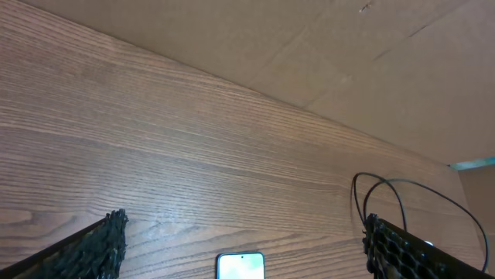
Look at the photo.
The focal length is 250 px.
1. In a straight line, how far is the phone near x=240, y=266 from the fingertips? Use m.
around 0.293 metres
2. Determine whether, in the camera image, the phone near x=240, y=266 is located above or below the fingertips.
below
